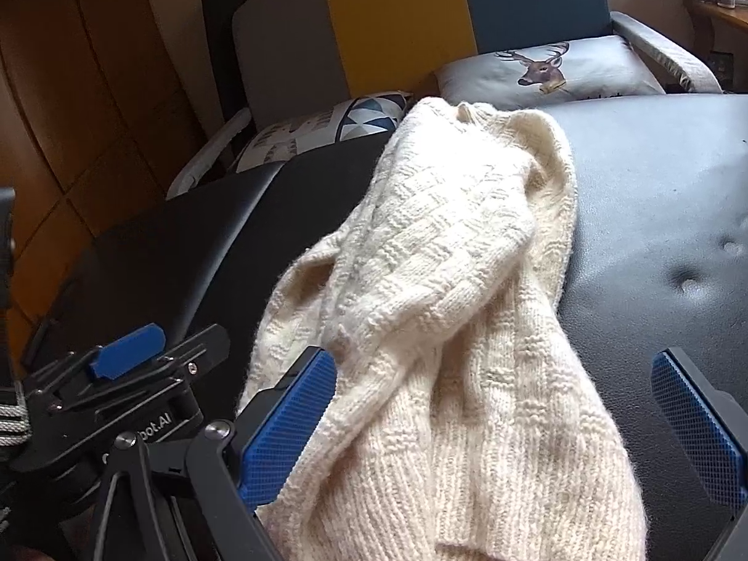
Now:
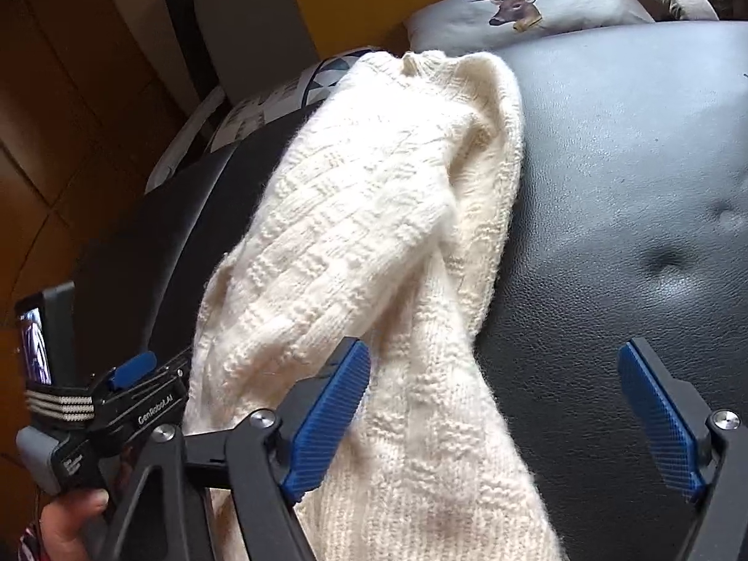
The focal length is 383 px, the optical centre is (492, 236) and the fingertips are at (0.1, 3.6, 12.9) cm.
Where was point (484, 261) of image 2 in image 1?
[555, 268]
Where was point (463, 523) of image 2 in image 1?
[569, 445]
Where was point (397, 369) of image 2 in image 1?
[505, 336]
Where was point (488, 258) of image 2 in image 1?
[558, 266]
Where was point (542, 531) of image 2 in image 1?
[623, 455]
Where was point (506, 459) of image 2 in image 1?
[595, 398]
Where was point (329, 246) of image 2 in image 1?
[450, 240]
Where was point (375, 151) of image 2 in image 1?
[465, 178]
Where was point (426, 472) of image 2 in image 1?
[538, 407]
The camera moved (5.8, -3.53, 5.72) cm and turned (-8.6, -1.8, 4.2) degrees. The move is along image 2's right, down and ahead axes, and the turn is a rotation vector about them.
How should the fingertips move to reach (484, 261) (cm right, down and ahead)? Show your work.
In image 1: (555, 268)
Lens distortion: small
With the camera's turn undone = (555, 268) rotated by (8.6, 1.8, -4.2) degrees = (567, 205)
Disparity in x = 567 - 484 = 83 px
Pixels from centre = 567 - 492 = 75 px
Depth = (focal length * move right - pixels from centre * move ahead) / disparity = (383 * 5.8 - 75 * 5.72) / 83 = (2221.4 - 429) / 83 = 1792.4 / 83 = 21.6 cm
Right of the camera = (x - centre x) * depth / focal length = (484 - 492) * 21.6 / 383 = -0.5 cm
Down from the camera = (y - centre y) * depth / focal length = (261 - 236) * 21.6 / 383 = 1.4 cm
From the fingertips = (right, down, depth) - fingertips = (-0.5, 1.4, 21.6) - (0.1, 3.6, 12.9) = (-0.6, -2.2, 8.7) cm
Is that point where the fingertips would close? no
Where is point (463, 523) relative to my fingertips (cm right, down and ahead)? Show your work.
In image 1: (569, 445)
Lens distortion: too large to triangulate
Estimated depth ~ 11.1 cm
Right of the camera ~ -1.1 cm
Down from the camera ~ 10.5 cm
From the fingertips = (right, down, depth) - fingertips = (-1.1, 10.5, 11.1) - (0.1, 3.6, 12.9) = (-1.2, 6.9, -1.8) cm
Is that point where the fingertips would close? no
